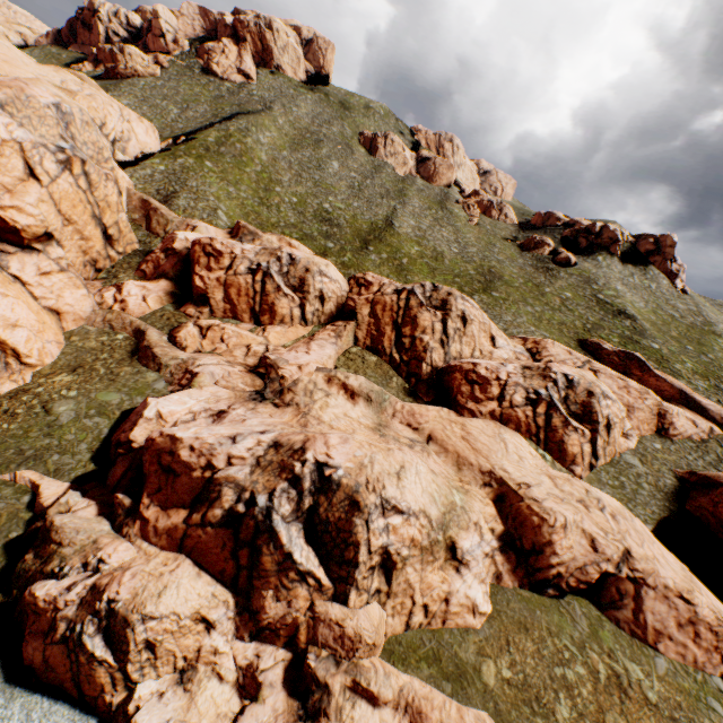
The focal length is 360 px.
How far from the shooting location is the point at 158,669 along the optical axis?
51.0ft

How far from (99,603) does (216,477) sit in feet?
21.5

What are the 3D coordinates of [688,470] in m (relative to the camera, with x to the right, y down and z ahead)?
(29.91, 9.97, 33.06)

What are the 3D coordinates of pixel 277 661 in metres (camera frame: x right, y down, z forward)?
(-3.82, 13.60, 16.39)

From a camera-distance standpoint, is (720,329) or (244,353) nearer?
(244,353)

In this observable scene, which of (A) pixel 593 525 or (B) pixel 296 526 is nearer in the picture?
(B) pixel 296 526

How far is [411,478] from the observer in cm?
2070

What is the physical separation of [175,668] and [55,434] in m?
17.0

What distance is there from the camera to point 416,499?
19.7m

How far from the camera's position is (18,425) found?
947 inches

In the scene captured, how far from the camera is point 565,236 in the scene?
244 ft

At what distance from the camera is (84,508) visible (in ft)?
65.5

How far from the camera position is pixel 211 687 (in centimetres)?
1566

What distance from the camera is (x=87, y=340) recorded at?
31.7 metres

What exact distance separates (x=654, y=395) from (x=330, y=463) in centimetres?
3882

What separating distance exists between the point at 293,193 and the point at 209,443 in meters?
57.9

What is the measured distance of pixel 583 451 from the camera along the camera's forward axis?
3166 cm

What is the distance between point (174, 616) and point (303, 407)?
14.2m

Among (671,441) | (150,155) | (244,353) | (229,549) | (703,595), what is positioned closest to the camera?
(229,549)

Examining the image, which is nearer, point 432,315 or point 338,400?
point 338,400

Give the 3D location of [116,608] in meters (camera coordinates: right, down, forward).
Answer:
(-10.30, 10.40, 15.23)

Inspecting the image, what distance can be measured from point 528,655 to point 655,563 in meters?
10.7

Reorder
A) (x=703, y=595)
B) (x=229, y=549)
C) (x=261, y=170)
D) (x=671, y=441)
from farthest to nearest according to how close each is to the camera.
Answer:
(x=261, y=170)
(x=671, y=441)
(x=703, y=595)
(x=229, y=549)
